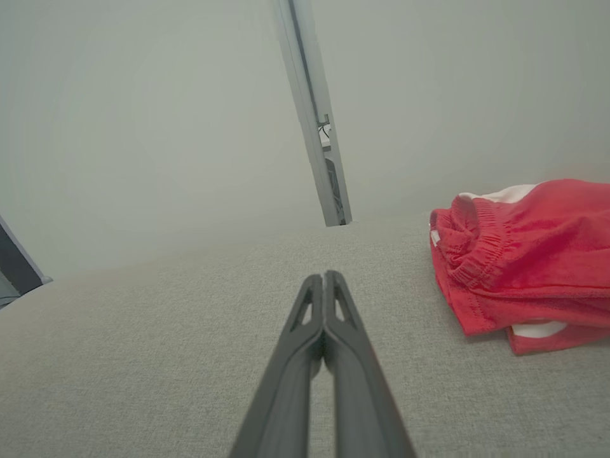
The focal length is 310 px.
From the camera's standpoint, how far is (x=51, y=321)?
438 millimetres

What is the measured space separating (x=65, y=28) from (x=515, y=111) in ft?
3.132

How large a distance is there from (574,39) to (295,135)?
0.554 m

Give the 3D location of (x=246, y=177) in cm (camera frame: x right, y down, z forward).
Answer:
(-13.9, -12.1, 75.9)

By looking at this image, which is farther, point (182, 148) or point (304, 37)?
point (182, 148)

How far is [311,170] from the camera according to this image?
2.385ft

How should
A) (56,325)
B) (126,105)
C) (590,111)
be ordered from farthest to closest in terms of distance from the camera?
1. (126,105)
2. (590,111)
3. (56,325)

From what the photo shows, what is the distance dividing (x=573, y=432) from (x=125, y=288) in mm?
510

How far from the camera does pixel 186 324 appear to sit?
333 millimetres

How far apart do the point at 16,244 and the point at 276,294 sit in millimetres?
1066

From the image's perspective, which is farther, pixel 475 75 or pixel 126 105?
pixel 126 105

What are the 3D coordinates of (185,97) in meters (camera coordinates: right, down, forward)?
(-0.261, -0.287, 0.699)

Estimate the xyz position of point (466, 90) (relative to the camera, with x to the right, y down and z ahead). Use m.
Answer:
(0.318, -0.274, 0.604)

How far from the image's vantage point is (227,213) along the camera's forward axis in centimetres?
81.1

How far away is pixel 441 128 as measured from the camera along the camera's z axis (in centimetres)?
64.4

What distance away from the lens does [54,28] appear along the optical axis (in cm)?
67.6

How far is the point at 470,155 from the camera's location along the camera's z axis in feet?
2.152

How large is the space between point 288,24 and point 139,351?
0.613 meters

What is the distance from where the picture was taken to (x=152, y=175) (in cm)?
79.7

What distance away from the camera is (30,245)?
0.976 m

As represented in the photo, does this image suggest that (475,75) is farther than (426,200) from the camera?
No

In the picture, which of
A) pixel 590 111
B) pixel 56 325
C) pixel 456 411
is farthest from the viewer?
pixel 590 111

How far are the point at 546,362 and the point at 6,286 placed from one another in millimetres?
1753
